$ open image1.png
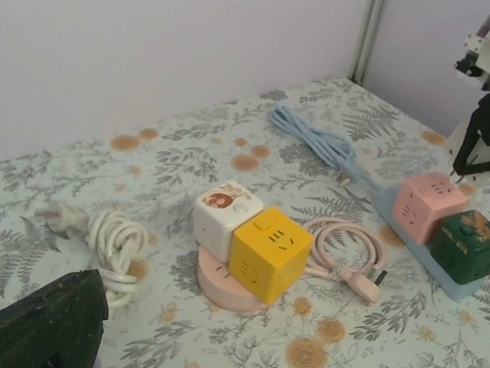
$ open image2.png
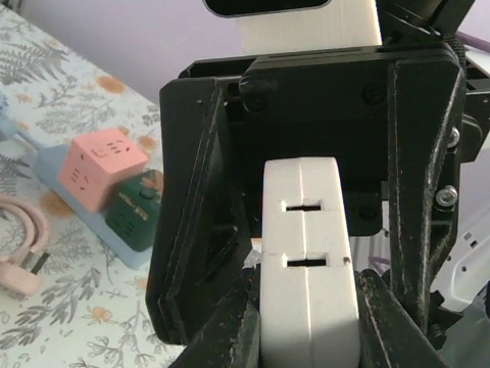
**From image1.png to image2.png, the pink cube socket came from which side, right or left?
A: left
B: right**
B: right

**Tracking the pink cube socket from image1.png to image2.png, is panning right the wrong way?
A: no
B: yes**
B: yes

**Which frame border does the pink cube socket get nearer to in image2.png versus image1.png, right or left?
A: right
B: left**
B: left

